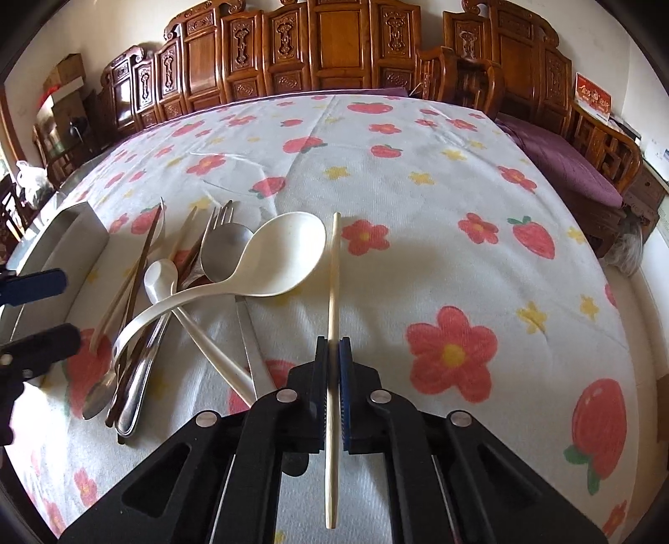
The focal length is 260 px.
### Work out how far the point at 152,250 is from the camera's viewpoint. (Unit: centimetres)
Depth: 19.3 cm.

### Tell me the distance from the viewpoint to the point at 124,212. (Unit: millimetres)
244 mm from the camera.

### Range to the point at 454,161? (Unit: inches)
I'd estimate 9.8 in.

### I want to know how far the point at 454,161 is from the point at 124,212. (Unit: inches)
I get 16.3 in.

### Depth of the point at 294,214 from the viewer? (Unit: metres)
That's 0.161 m.

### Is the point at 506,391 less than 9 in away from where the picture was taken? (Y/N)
Y

